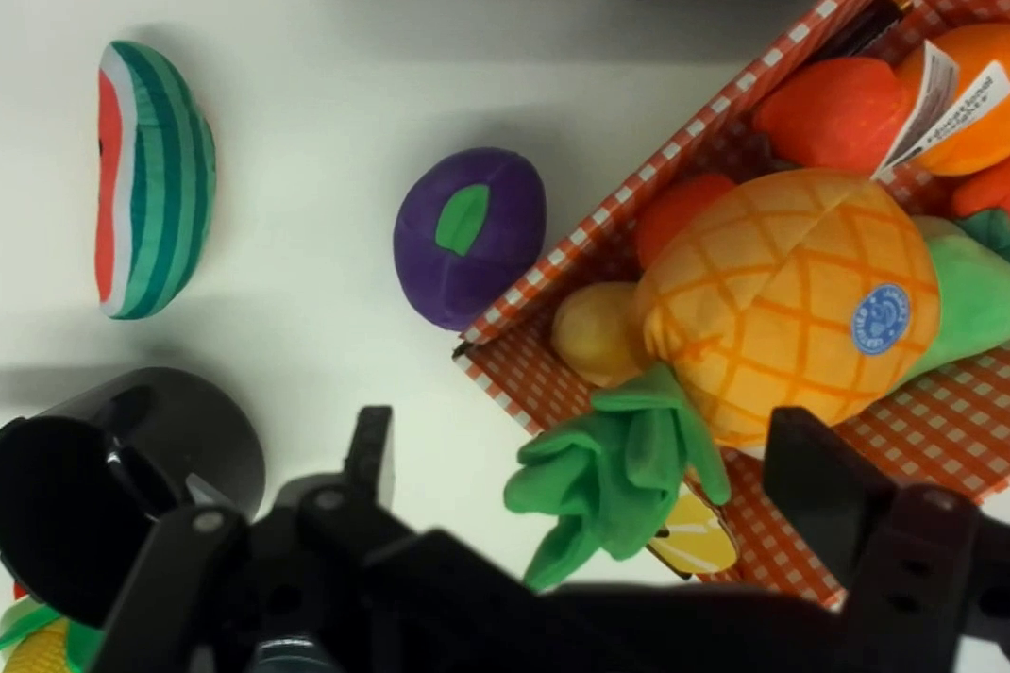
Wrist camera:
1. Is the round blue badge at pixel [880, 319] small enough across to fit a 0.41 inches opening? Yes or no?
No.
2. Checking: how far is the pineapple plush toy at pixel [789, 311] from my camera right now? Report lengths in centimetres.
Depth: 21.0 centimetres.
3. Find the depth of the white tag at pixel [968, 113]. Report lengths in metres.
Maybe 0.212 metres.
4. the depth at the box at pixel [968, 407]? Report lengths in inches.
It's 10.7 inches away.
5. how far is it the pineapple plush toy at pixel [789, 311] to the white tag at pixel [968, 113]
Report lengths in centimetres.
Straight line: 8.3 centimetres.
